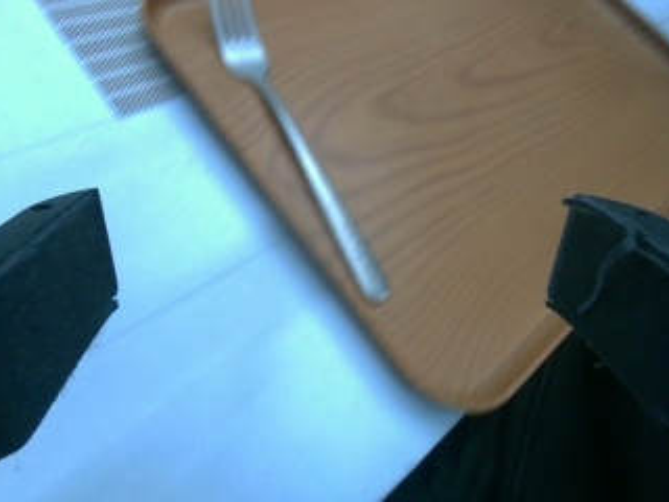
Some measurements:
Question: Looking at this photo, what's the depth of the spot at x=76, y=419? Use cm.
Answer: 15 centimeters

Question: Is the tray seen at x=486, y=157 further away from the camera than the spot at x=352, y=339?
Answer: yes

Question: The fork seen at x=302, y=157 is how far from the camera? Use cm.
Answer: 22 centimeters

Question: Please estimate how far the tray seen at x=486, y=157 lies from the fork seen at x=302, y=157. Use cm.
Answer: 11 centimeters

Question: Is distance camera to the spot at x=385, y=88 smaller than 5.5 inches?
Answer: no

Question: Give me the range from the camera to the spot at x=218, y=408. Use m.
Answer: 0.16 meters

